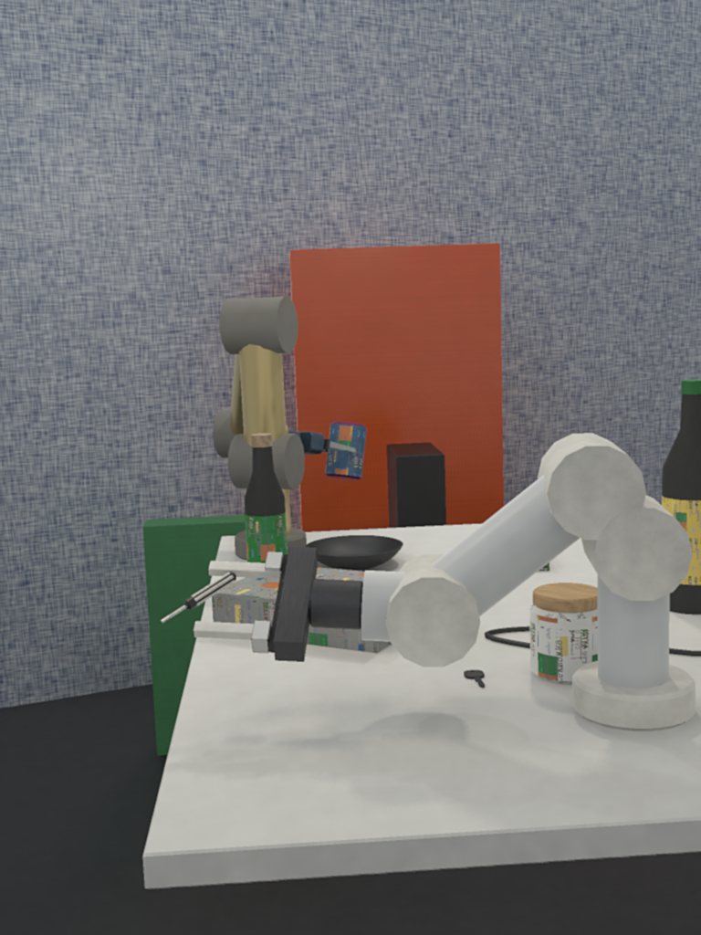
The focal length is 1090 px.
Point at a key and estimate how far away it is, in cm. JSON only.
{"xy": [476, 677], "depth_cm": 119.6}
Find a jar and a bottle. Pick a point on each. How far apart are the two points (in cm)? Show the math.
Jar: pixel (563, 630), depth ≈ 115.6 cm
Bottle: pixel (264, 504), depth ≈ 156.9 cm
Gap across the image ≈ 37.1 cm
Depth gap = 156.9 - 115.6 = 41.3 cm
Straight-line distance = √(gap across the image² + depth gap²) = √(37.1² + 41.3²) = 55.5 cm
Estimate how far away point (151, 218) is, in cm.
370.2
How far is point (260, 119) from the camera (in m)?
3.800
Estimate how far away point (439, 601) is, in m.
1.044
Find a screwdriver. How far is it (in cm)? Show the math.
Location: (205, 593)
Opposite edges: (161, 622), (235, 574)
Apparent span = √((235 - 161)² + (622 - 574)²) = 88 px
True span ≈ 9.1 cm
Distance from the camera = focal length × true span / apparent span = 1090 × 9.1 / 88 = 112.7 cm
